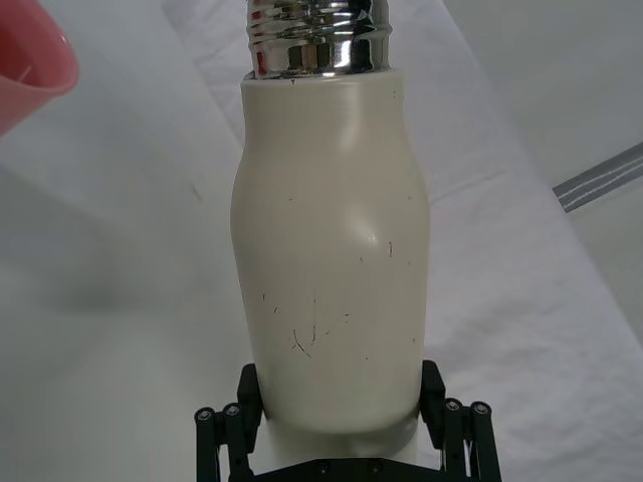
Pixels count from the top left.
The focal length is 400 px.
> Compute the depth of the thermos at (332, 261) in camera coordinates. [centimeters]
11.2 centimeters
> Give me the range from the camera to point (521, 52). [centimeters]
66.9 centimeters
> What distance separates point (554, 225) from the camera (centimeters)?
50.1 centimeters
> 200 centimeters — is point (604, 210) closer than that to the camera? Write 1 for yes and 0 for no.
1
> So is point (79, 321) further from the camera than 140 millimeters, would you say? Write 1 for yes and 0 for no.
1
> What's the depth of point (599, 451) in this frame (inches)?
21.1 inches
